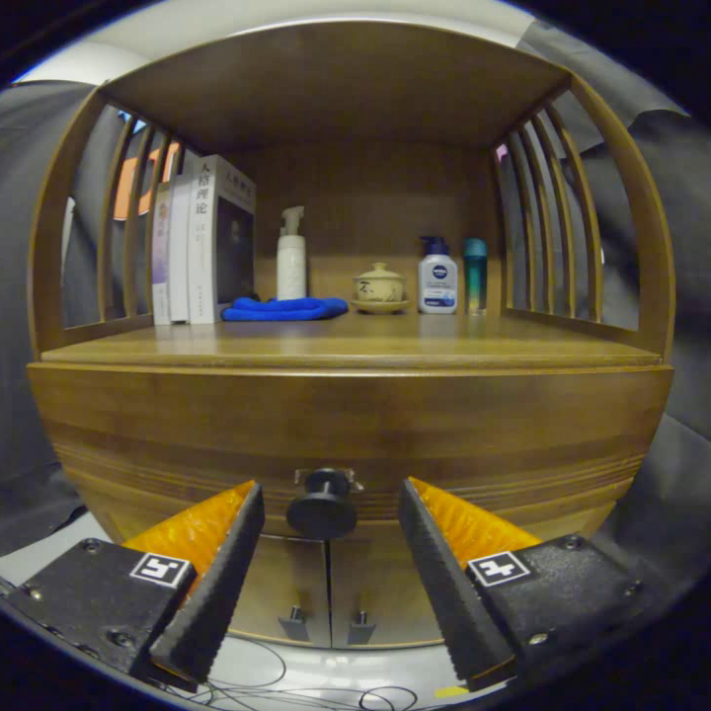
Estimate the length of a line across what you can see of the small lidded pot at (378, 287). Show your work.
Physical size ≈ 7.0 cm
Opposite edges: (355, 288), (405, 288)
Apparent size = 405 − 355 = 50 px
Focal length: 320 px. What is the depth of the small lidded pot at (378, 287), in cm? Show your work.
Depth = focal length × physical size ÷ apparent size = 320 × 7.0 ÷ 50 = 44.8 cm
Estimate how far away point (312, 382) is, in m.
0.173
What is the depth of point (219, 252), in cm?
37.6
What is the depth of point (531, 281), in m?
0.367
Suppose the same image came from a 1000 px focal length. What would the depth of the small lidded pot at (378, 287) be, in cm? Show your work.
Depth = focal length × physical size ÷ apparent size = 1000 × 7.0 ÷ 50 = 140.0 cm
